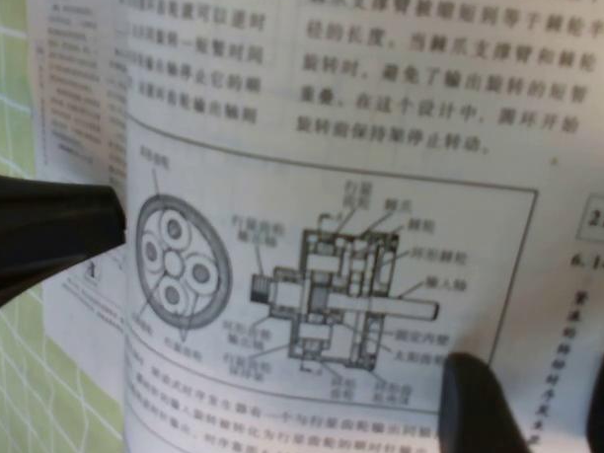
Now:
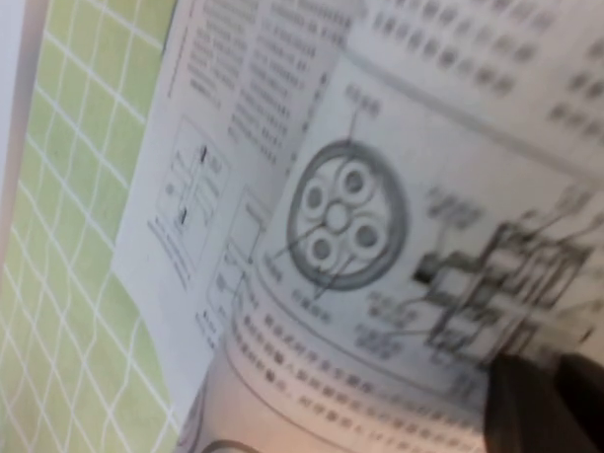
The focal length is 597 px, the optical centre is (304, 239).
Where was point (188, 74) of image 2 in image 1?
[55, 139]
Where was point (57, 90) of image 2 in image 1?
out of view
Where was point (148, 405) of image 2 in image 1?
[107, 440]
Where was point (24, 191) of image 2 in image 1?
out of view
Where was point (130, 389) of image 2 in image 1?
[91, 430]
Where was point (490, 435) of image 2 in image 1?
on the gripper
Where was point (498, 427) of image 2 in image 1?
on the gripper
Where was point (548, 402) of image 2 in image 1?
on the gripper
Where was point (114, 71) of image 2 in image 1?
[2, 145]
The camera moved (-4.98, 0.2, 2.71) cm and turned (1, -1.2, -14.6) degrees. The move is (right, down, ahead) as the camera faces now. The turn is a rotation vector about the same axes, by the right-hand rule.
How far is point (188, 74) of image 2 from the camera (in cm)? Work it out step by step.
Same point in image 1: (55, 139)
Lens distortion: small
Corrected for the turn = (55, 139) rotated by (-1, 1.2, 14.6) degrees = (102, 93)
Shift in x = 102 - 188 = -86 px
Pixels from centre = 102 - 304 = -202 px
Depth = (focal length · move right - pixels from centre · move ahead) / shift = (597 · (-4.98) - (-202) · 2.71) / (-86) = (-2973.06 - (-547.42)) / (-86) = -2425.64 / (-86) = 28.2 cm
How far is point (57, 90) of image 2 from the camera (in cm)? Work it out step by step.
Same point in image 1: out of view, so can't triangulate
Depth ≈ 43.6 cm
